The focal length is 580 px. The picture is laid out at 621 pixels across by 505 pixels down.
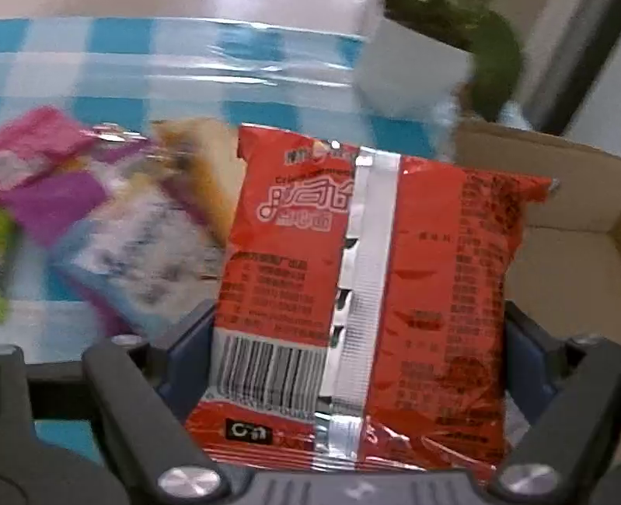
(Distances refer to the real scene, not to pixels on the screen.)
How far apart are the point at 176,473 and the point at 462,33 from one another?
40.4 centimetres

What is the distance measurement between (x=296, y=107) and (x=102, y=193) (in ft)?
0.621

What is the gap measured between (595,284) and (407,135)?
0.611ft

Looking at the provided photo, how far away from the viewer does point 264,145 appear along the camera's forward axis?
5.94 inches

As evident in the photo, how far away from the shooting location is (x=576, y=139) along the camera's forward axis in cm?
57.1

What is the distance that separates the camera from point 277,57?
1.514ft

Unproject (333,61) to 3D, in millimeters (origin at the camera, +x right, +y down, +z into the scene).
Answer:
(18, -164, 478)

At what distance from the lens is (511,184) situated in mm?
141

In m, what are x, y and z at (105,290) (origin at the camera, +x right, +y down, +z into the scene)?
(-0.093, 0.019, 0.252)

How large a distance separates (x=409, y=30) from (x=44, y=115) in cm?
25.8

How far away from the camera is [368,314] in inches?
5.21

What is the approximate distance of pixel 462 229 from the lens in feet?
0.449

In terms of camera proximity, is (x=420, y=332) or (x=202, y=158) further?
(x=202, y=158)

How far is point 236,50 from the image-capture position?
1.486ft

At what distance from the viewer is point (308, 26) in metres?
1.120

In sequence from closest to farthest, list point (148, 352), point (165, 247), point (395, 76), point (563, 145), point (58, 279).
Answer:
1. point (148, 352)
2. point (165, 247)
3. point (58, 279)
4. point (563, 145)
5. point (395, 76)

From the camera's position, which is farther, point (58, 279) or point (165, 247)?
point (58, 279)

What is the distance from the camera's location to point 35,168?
30.5 centimetres

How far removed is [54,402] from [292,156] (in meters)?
0.086

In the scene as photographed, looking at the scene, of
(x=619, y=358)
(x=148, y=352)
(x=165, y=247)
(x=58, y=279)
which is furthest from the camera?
(x=58, y=279)

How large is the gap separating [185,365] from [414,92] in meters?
0.357

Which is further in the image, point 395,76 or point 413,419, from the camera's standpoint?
point 395,76

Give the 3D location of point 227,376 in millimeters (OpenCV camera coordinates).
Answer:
(-20, 29, 132)
